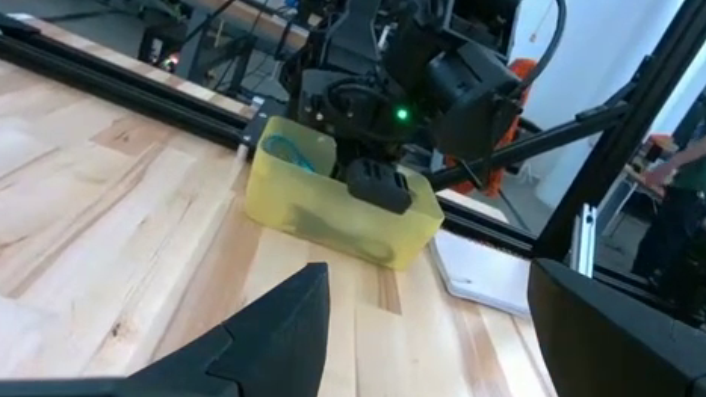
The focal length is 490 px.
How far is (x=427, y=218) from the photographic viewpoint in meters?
0.451

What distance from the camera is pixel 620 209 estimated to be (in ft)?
12.326

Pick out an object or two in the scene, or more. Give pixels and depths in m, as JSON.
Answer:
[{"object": "table", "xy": [380, 360], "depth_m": 0.345}]

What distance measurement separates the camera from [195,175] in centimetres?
47.6

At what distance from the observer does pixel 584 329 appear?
0.260ft

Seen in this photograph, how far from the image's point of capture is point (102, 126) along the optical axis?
488 millimetres

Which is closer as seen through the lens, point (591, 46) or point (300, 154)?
point (300, 154)

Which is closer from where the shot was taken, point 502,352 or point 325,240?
point 502,352

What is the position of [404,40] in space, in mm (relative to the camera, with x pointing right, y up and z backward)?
(42, 129, -395)

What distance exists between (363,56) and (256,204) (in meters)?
0.201

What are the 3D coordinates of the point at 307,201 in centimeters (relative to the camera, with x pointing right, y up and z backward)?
(-4.0, -0.3, -44.1)

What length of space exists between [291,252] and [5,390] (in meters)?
0.388

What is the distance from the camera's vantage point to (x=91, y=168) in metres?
0.414

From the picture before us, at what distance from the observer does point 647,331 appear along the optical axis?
6.8 centimetres

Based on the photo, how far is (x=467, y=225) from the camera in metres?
0.622

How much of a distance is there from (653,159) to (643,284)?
10.871 ft

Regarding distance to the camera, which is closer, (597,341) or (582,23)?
(597,341)

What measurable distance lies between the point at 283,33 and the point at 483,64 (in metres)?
1.417
